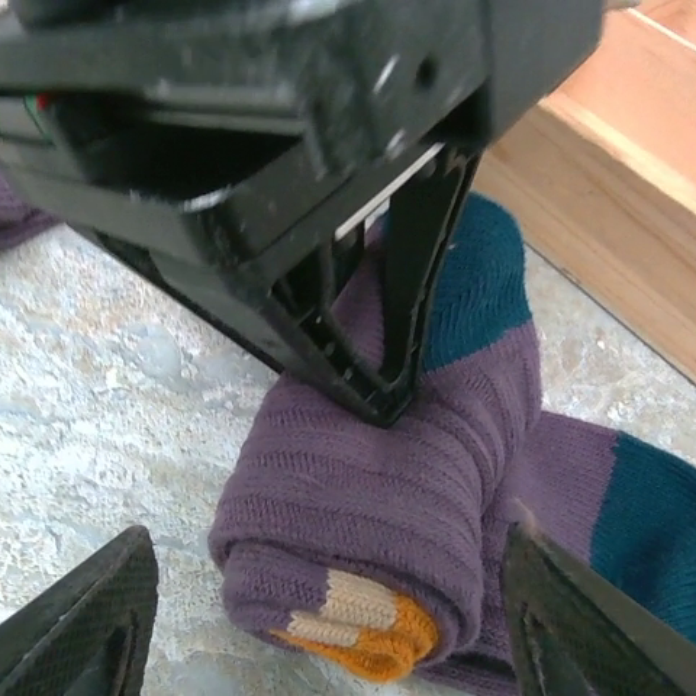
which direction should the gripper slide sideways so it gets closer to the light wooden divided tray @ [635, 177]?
Right
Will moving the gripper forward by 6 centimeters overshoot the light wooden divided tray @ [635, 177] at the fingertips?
No
